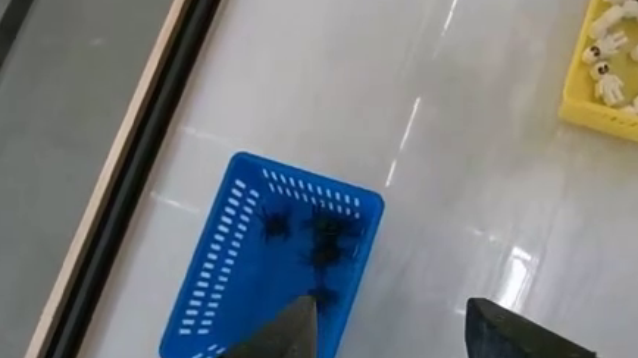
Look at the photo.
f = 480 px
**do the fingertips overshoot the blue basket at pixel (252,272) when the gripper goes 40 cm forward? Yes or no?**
Yes.

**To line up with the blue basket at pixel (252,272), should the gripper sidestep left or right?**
Left.

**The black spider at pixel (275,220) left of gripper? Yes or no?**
Yes.

